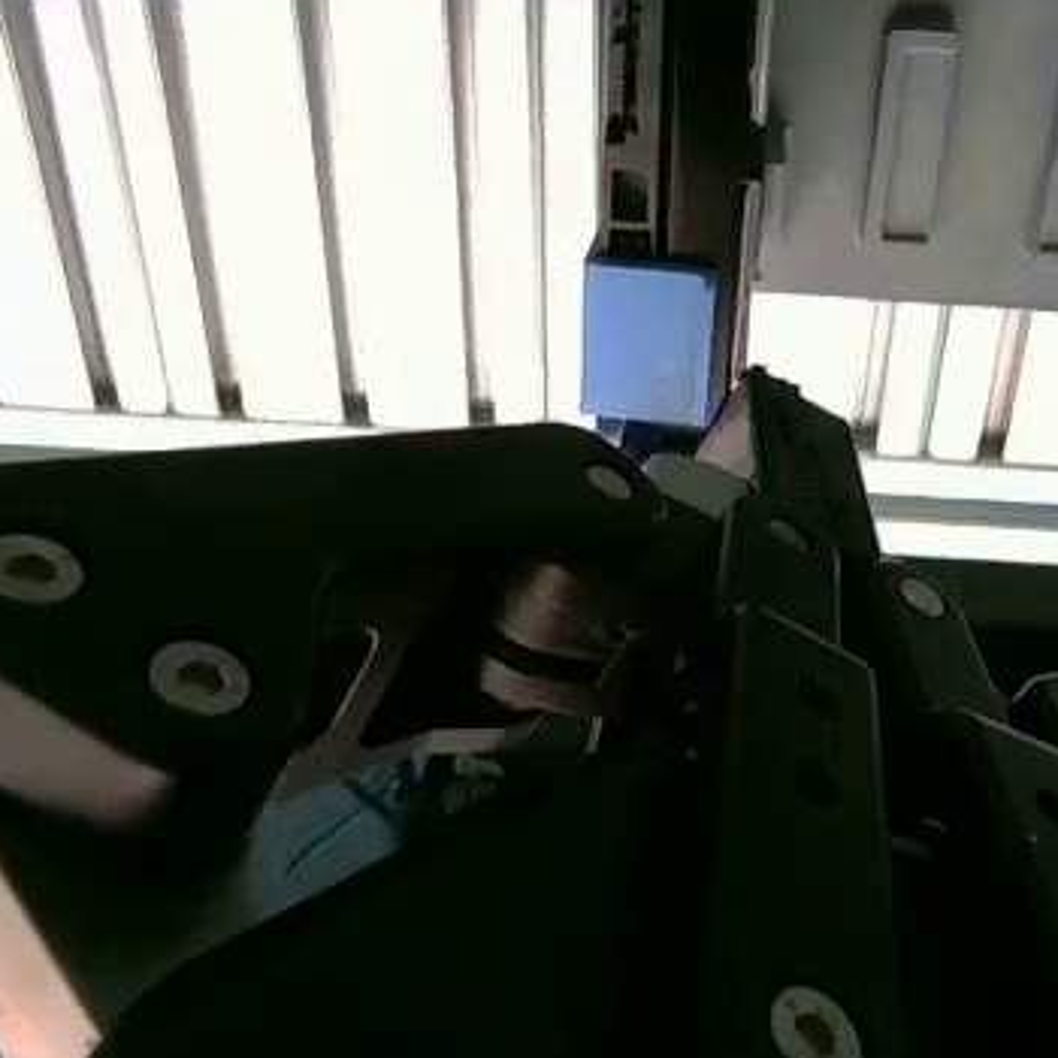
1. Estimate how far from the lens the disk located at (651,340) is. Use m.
0.188 metres from the camera.
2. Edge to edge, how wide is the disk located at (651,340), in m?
About 0.021 metres across.
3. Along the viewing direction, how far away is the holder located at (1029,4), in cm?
About 29.4 centimetres from the camera.
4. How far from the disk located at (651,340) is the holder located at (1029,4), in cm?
17.2 centimetres
